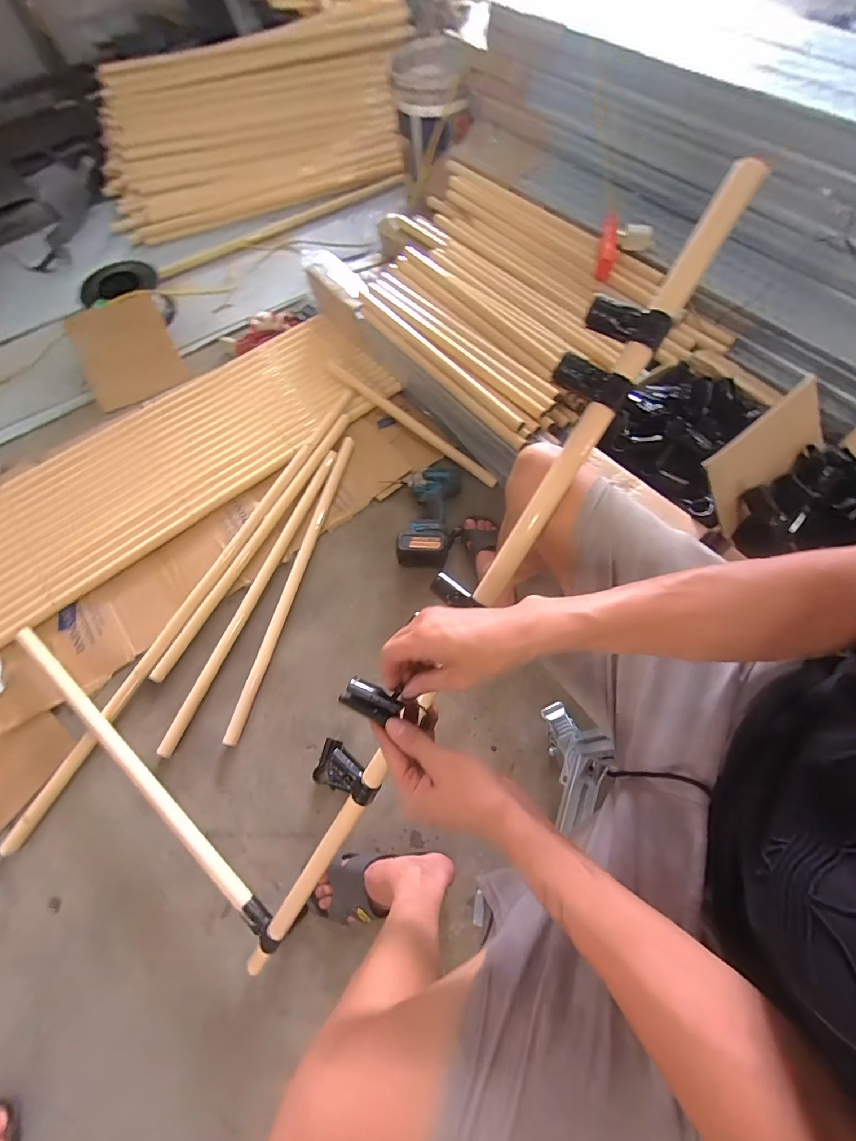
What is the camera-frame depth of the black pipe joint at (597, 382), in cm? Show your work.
Edges: (555, 366), (625, 398)
Physical size across the line of sight ≈ 8.0 cm
Size in pixels = √((625 − 555)² + (398 − 366)²) = 77 px
Focal length ≈ 440 px
Distance from the camera = focal length × physical size / size in pixels = 440 × 8.0 / 77 = 45.7 cm
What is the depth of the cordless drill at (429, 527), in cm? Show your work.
Edges: (444, 462), (417, 567)
Physical size across the line of sight ≈ 25.7 cm
Size in pixels = √((444 − 417)² + (567 − 462)²) = 108 px
Distance from the camera = focal length × physical size / size in pixels = 440 × 25.7 / 108 = 104.7 cm
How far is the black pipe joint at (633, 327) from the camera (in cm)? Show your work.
Edges: (587, 311), (667, 335)
Physical size across the line of sight ≈ 8.6 cm
Size in pixels = √((667 − 587)² + (335 − 311)²) = 84 px
Distance from the camera = focal length × physical size / size in pixels = 440 × 8.6 / 84 = 45.0 cm
